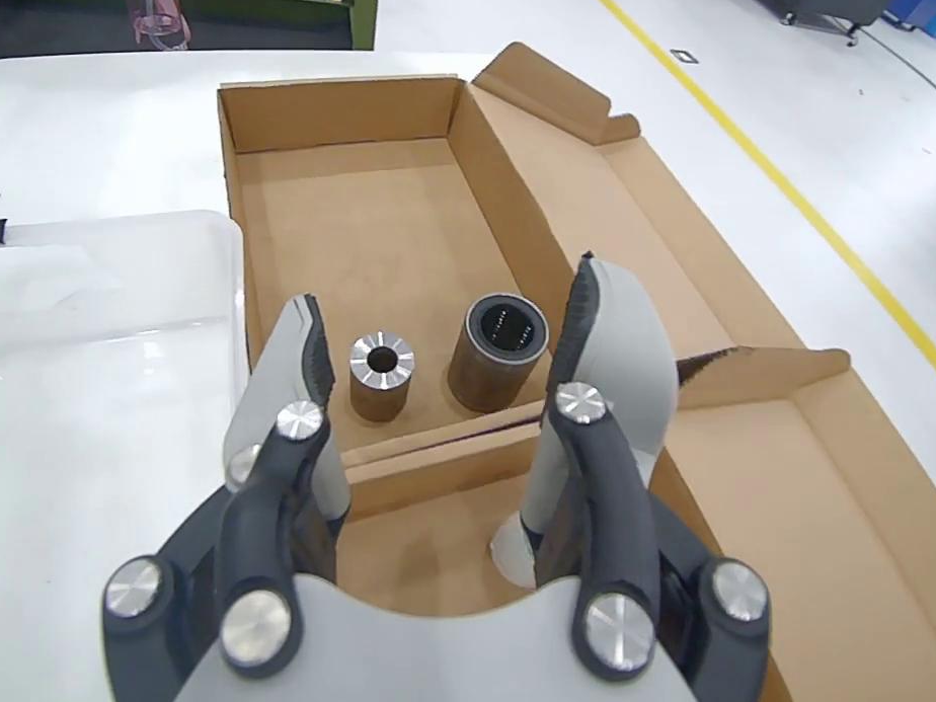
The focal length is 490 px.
- Jaw opening for the silver-faced bushing at (382,377)?
- Close to 1.4 inches.
- Give me the depth of the silver-faced bushing at (382,377).
- 11.2 inches.
- Longest side of the silver-faced bushing at (382,377) — how long?
- That's around 2.3 inches.
